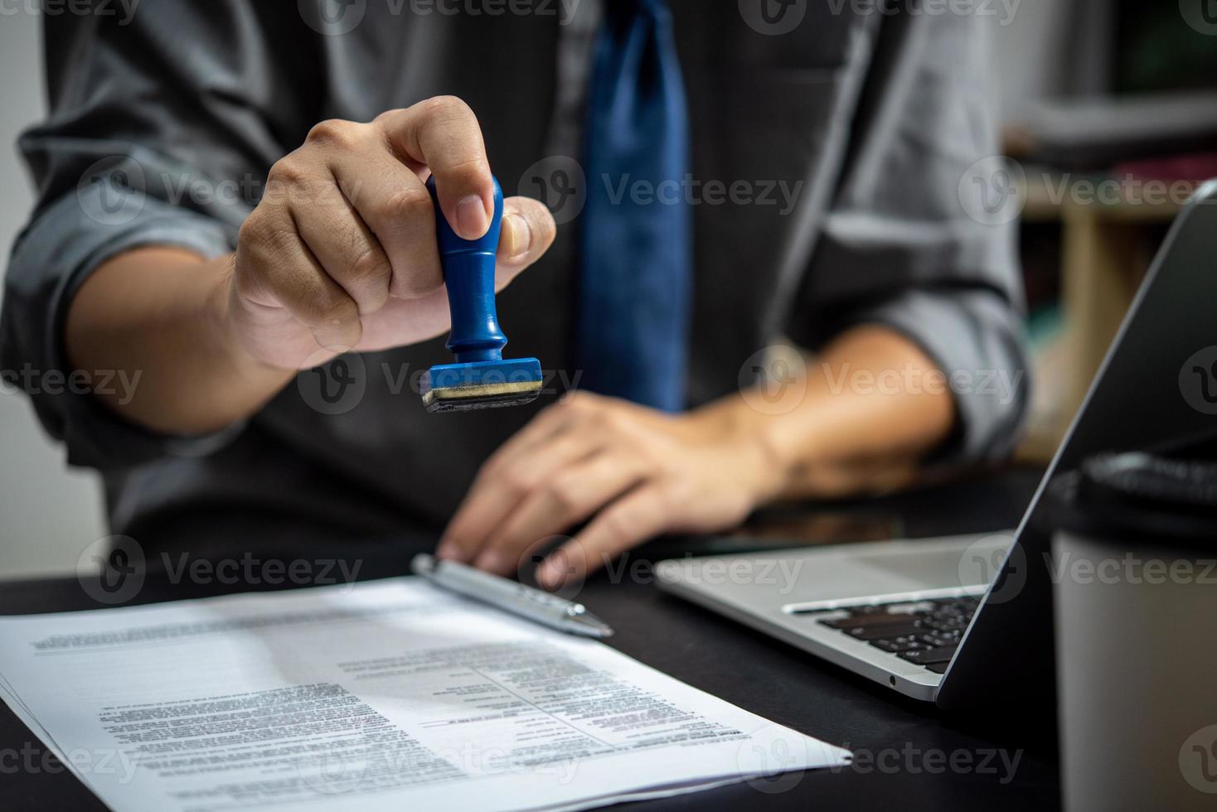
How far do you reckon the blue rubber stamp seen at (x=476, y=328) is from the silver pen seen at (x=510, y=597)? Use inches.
Around 6.8 inches.
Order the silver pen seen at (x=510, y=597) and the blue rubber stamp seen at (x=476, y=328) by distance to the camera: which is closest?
The blue rubber stamp.
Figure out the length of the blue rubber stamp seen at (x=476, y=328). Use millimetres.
Around 89 millimetres.
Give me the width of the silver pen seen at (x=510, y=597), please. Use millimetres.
Around 13 millimetres.
